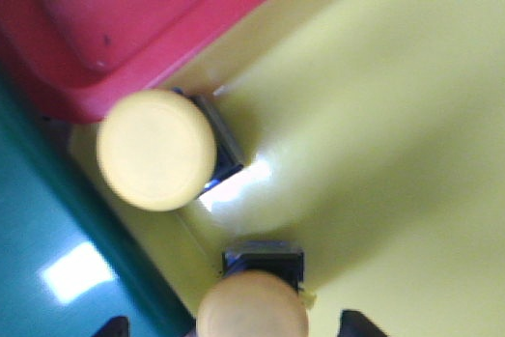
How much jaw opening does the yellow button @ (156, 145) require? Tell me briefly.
Something like 3.9 cm.
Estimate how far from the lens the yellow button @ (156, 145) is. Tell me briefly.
15.3 cm from the camera.
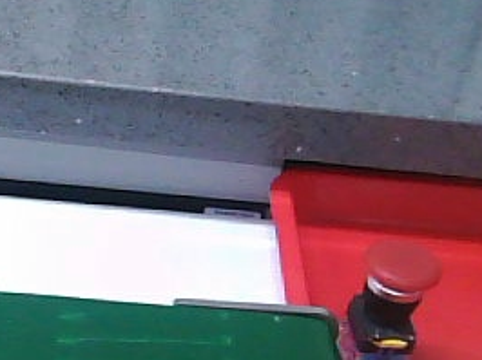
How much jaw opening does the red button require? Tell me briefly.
Something like 3.6 cm.
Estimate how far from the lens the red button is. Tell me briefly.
44.8 cm from the camera.
